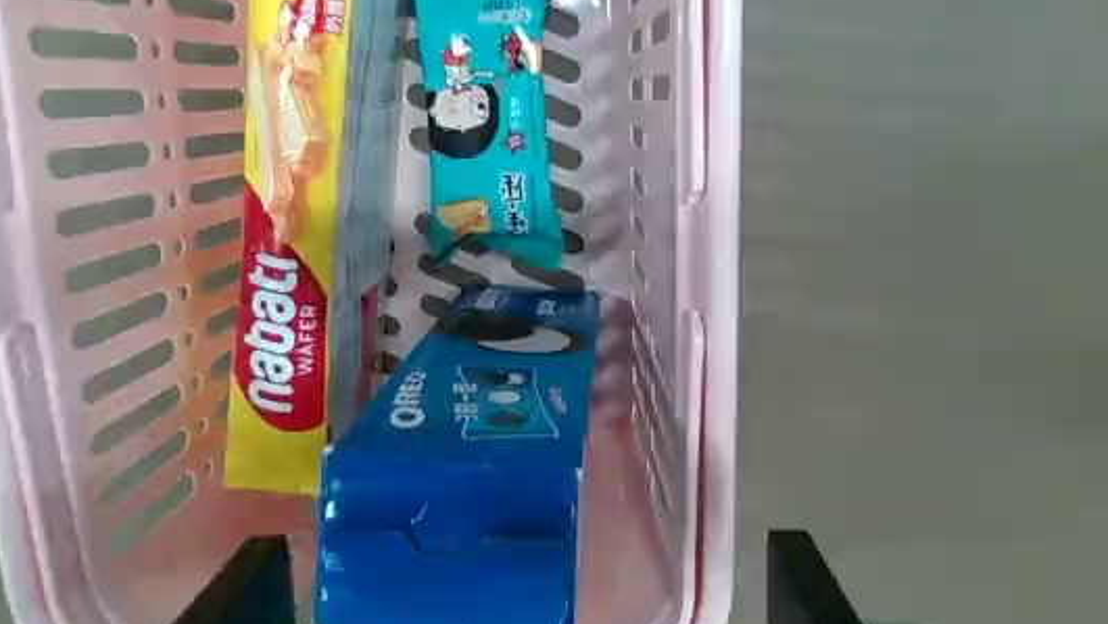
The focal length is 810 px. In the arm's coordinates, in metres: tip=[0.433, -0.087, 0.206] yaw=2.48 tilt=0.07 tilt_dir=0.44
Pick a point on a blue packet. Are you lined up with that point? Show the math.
Blue packet: pixel (455, 478)
Going straight down, the gripper lands at: (550, 453)
Gap right in the picture ≈ -0.022 m
Gap up in the picture ≈ -0.003 m
Picture right, in the arm's axes = (cos(yaw), sin(yaw)) = (cos(2.48), sin(2.48)) = (-0.789, 0.614)
Picture up, in the arm's axes = (-sin(yaw), cos(yaw)) = (-0.614, -0.789)
Move = gap right × picture right + gap up × picture up = -0.022 × (-0.789, 0.614) + (-0.003) × (-0.614, -0.789) = (0.019, -0.011) m
Goal = tip + move = (0.433, -0.087) + (0.019, -0.011) = (0.452, -0.098) m
Length of the move = √(0.019² + (-0.011)²) = 0.022 m
Lined up (within 0.02 m)? 0.022 ≥ 0.02, so no
